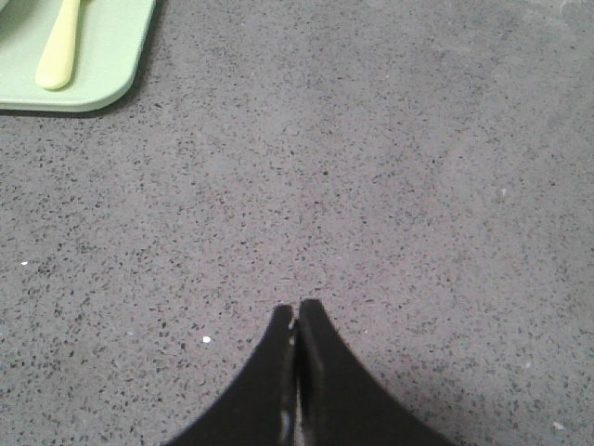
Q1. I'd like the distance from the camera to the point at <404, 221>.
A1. 27.2 centimeters

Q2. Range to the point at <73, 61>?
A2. 33.1 centimeters

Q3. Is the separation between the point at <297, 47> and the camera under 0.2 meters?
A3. No

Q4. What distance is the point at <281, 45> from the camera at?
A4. 36.2 centimeters

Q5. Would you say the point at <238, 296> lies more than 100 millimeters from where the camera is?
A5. Yes

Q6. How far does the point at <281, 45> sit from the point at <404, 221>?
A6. 18.0 centimeters

